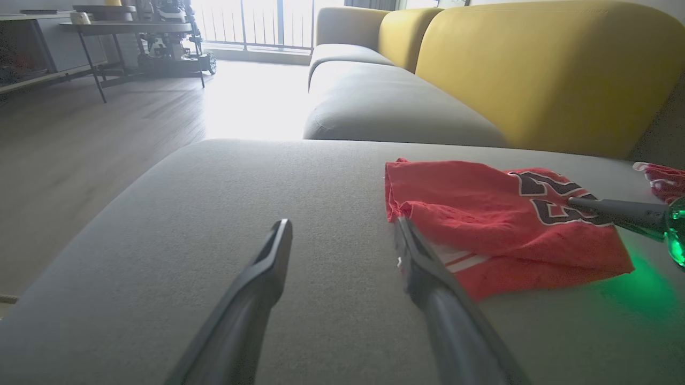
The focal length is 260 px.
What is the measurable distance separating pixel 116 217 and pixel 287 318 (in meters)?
0.247

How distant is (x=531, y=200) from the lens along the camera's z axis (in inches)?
10.87

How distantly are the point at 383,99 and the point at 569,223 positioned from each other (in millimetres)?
631

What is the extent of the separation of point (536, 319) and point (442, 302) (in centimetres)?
21.1

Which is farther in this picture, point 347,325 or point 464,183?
point 464,183

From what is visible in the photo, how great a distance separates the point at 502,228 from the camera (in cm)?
23.7

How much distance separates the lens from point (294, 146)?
454 mm

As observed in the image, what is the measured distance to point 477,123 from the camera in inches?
29.21

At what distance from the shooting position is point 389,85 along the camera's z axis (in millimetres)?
977

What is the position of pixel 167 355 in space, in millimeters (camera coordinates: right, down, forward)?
(-120, 118, 174)

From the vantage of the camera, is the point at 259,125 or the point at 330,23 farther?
the point at 330,23

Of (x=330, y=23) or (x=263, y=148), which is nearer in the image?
(x=263, y=148)

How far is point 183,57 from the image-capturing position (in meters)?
2.467

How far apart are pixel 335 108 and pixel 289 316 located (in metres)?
0.620

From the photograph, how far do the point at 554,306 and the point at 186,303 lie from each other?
30.8 centimetres

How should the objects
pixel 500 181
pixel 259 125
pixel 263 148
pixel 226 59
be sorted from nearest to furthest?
1. pixel 500 181
2. pixel 263 148
3. pixel 259 125
4. pixel 226 59

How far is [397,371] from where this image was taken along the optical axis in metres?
0.179

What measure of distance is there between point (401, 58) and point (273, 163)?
1.624 m

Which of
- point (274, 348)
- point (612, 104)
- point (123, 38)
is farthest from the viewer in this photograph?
point (123, 38)

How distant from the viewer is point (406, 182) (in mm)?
300

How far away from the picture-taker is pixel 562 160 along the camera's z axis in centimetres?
47.2

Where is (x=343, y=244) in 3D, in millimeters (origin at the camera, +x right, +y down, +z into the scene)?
(2, 59, 260)

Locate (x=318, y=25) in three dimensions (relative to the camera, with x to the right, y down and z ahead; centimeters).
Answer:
(-22.2, -154.3, 251.5)
